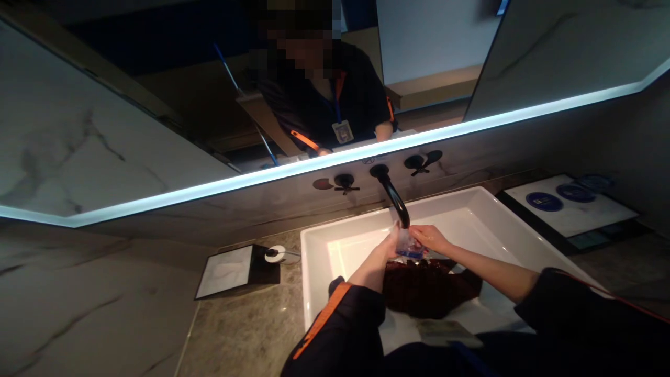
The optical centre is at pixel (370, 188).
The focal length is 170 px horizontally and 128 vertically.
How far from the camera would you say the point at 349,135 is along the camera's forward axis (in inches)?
28.74

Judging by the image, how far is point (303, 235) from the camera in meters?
0.51

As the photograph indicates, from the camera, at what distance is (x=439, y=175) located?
1.962 feet

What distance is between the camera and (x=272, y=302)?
1.728ft

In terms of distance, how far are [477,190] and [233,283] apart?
79.5cm

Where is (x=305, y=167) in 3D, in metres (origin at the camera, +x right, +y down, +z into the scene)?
(-0.133, -0.058, 0.343)

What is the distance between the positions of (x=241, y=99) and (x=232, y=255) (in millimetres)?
2192

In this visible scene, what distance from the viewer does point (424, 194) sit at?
0.70 metres

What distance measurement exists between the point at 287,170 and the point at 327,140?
16.28 inches

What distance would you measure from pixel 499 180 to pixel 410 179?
0.46 meters

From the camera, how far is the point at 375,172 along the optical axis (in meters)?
0.46

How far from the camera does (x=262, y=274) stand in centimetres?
59.1

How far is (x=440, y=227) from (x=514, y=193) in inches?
11.82

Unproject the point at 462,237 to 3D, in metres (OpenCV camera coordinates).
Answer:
(0.317, 0.223, 0.577)

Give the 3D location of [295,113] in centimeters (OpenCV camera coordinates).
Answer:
(-26.2, -35.2, 59.0)

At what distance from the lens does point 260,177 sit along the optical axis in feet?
1.11

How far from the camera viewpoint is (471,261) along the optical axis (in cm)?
33.1

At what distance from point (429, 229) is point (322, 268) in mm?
339
